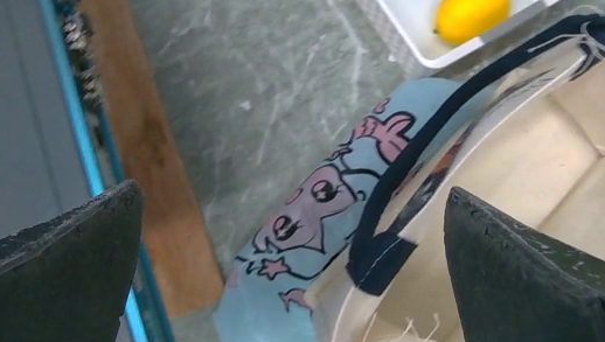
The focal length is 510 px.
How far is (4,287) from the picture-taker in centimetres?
8.4

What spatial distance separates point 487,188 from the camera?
1.682 feet

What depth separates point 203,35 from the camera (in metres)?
0.583

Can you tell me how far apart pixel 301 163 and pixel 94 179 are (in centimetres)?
33.5

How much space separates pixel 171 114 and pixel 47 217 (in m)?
0.349

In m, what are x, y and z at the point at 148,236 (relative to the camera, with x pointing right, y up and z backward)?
(-0.159, -0.067, -0.534)

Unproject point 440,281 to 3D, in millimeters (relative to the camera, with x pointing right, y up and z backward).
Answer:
(135, -107, -497)

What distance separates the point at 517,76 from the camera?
1.000 ft

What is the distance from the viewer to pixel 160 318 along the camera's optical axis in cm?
24.7

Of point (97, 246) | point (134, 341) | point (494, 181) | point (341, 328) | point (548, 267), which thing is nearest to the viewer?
point (548, 267)

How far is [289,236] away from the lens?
46.7 cm

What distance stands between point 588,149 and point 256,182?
354 millimetres

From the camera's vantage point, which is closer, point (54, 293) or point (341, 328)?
point (54, 293)

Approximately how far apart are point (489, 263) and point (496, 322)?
1.2cm

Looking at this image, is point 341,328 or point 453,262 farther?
point 341,328

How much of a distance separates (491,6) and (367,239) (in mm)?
344

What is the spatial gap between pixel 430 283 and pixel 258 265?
0.167 m

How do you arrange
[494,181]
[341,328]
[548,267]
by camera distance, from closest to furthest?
1. [548,267]
2. [341,328]
3. [494,181]

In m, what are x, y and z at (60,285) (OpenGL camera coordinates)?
(-0.048, -0.022, -0.102)

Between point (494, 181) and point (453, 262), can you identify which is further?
point (494, 181)

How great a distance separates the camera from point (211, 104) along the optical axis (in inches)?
22.40

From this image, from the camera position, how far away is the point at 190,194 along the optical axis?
0.546m

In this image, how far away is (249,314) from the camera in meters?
0.464
